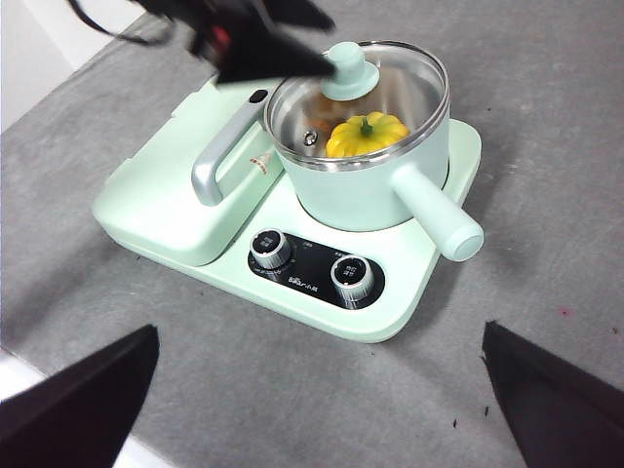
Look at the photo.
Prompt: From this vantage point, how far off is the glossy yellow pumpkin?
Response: 39.4 cm

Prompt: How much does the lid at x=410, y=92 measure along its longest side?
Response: 15.5 cm

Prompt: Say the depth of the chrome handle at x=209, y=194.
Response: 40.9 cm

